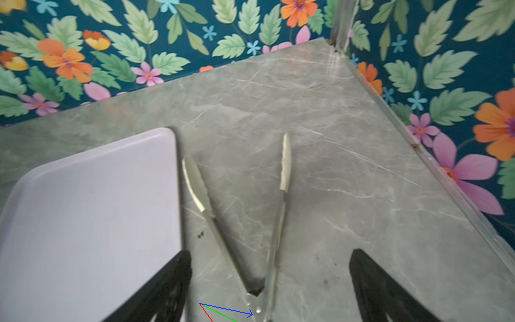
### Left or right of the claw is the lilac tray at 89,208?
Left.

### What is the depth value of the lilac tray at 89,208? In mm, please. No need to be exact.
279 mm.

